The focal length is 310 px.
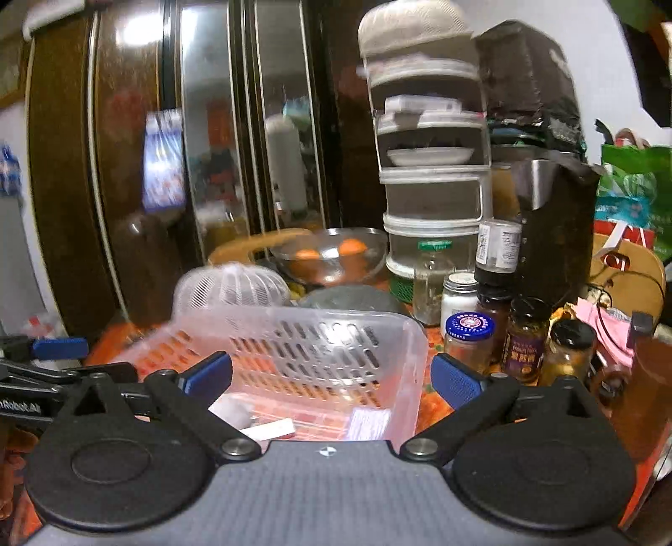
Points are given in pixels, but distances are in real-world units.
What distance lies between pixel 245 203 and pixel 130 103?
0.649 metres

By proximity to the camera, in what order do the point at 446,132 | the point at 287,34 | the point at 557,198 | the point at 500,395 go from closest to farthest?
1. the point at 500,395
2. the point at 557,198
3. the point at 446,132
4. the point at 287,34

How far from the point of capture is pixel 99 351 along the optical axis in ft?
1.819

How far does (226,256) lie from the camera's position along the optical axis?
2.994 feet

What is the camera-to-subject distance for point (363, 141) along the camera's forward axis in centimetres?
128.6

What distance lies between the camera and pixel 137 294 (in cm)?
63.3

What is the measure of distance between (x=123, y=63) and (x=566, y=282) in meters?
1.507

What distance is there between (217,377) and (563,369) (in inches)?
13.56

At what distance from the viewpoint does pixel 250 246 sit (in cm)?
96.7

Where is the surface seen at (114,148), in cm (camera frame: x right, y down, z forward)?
(-82.4, -49.8, 88.4)

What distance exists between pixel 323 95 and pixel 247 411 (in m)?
1.244

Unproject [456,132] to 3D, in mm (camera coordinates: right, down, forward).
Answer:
(224, -270, 491)

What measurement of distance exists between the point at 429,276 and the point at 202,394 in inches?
18.56

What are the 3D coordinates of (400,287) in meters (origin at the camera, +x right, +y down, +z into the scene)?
(0.142, 0.016, 0.649)

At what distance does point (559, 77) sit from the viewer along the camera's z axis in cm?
64.3

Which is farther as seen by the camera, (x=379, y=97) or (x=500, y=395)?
(x=379, y=97)

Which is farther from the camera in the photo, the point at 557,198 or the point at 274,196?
the point at 274,196

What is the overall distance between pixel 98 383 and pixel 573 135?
1231mm

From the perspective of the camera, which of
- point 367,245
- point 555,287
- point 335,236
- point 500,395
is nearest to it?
point 500,395

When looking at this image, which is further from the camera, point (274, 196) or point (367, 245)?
point (274, 196)

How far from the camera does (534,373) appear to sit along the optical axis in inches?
13.36

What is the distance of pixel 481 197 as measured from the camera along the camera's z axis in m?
0.528

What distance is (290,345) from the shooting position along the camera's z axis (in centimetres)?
36.0
